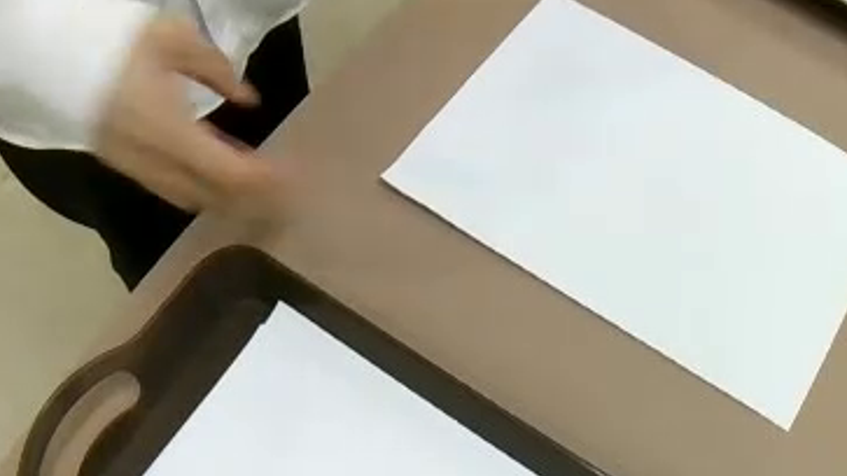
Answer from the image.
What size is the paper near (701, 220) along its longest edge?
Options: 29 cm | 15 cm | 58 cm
29 cm

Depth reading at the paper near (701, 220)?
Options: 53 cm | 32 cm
53 cm

